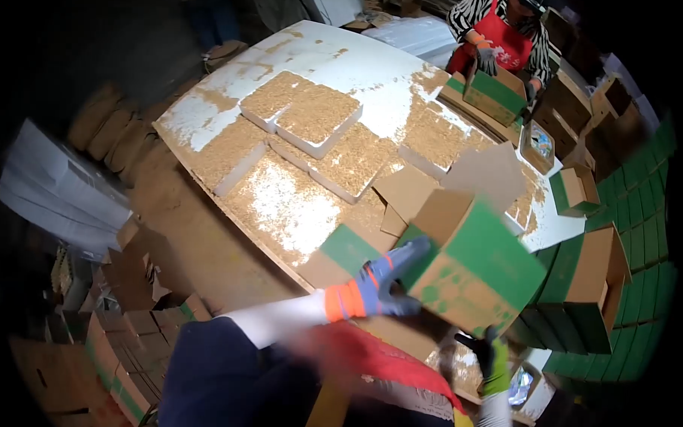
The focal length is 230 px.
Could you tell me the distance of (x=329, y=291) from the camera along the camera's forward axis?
0.35 m

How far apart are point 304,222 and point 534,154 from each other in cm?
98.4

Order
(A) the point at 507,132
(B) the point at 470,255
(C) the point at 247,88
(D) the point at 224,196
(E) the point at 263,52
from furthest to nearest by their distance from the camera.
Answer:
1. (E) the point at 263,52
2. (C) the point at 247,88
3. (A) the point at 507,132
4. (D) the point at 224,196
5. (B) the point at 470,255

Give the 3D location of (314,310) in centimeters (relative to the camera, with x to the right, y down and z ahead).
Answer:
(-4.1, 14.9, 33.2)

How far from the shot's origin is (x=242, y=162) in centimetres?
69.5

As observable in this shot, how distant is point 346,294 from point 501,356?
33.5 centimetres

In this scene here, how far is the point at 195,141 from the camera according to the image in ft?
2.62

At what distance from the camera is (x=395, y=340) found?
1.732 feet

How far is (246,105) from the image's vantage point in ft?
2.19

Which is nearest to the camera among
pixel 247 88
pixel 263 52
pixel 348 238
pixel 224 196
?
pixel 348 238

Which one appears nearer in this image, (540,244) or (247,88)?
(540,244)

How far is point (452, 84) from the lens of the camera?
2.784 ft

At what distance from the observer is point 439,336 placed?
1.825 ft

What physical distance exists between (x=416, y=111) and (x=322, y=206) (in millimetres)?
560

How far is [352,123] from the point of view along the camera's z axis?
68.8cm

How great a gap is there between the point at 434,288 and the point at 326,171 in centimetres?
46.5

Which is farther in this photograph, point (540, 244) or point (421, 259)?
point (540, 244)

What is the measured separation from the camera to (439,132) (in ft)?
2.39

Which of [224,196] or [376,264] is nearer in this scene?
[376,264]

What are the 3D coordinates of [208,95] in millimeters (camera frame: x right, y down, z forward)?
(-652, -581, 888)

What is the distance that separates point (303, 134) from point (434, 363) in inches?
30.75

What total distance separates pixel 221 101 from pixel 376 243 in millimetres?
893

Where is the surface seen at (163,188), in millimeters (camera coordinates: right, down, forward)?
(-1462, -202, 1477)
